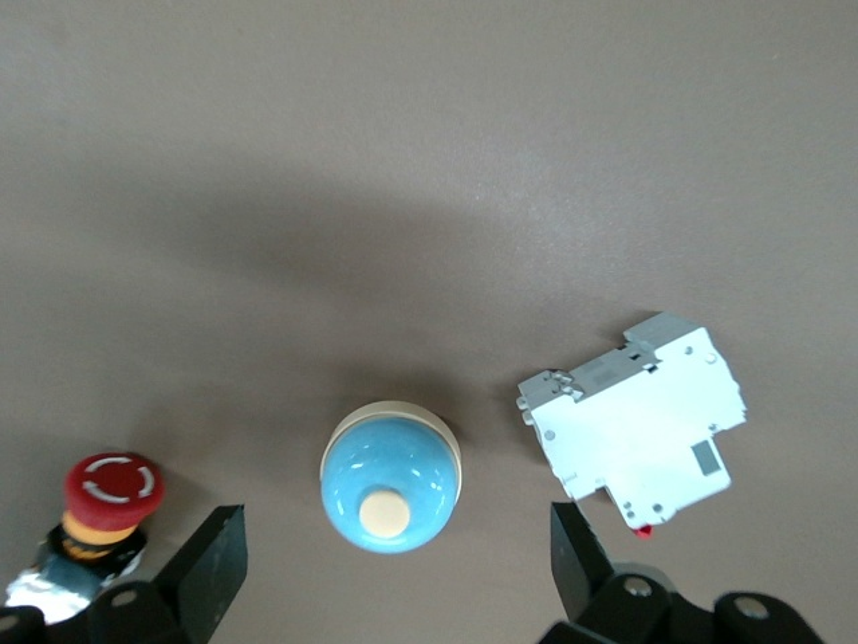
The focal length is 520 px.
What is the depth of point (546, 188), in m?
0.216
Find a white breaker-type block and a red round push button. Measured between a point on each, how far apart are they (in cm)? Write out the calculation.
White breaker-type block: at (626, 423), depth ≈ 20.0 cm
Red round push button: at (114, 489), depth ≈ 22.0 cm
Gap across the image ≈ 21.3 cm
Depth gap = 22.0 − 20.0 = 2.0 cm
Total distance = √(gap across the image² + depth gap²) = √(21.3² + 2.0²) = 21.4 cm
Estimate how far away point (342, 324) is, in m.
0.229
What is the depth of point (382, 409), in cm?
22.9
